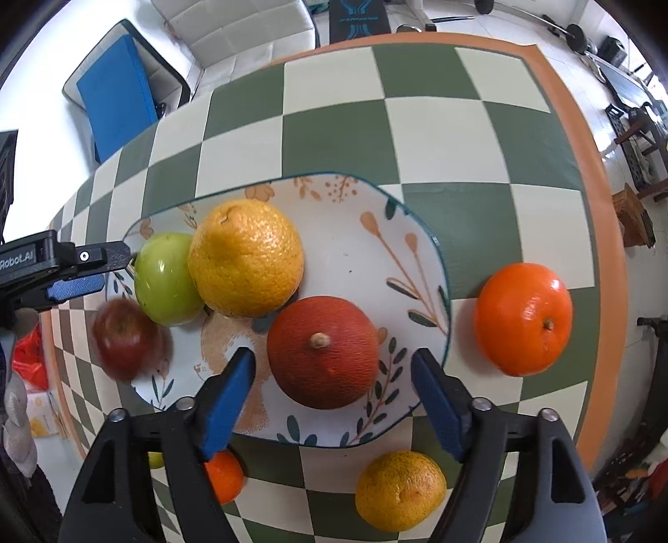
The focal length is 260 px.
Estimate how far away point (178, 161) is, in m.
0.189
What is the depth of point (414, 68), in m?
0.147
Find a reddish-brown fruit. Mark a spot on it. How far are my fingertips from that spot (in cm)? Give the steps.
Where the fingertips would meet: pixel (333, 354), depth ≈ 12.9 cm
Reddish-brown fruit: pixel (324, 352), depth ≈ 10.0 cm
Ahead = object depth - fingertip depth = 10.0 - 12.9 = -2.9 cm
Right of the fingertips ≈ -0.4 cm
Down from the fingertips ≈ -0.9 cm
Straight-line distance = √(ahead² + right² + down²) = √((-2.9)² + (-0.4)² + (-0.9)²) = 3.1 cm
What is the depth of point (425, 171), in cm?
14.6
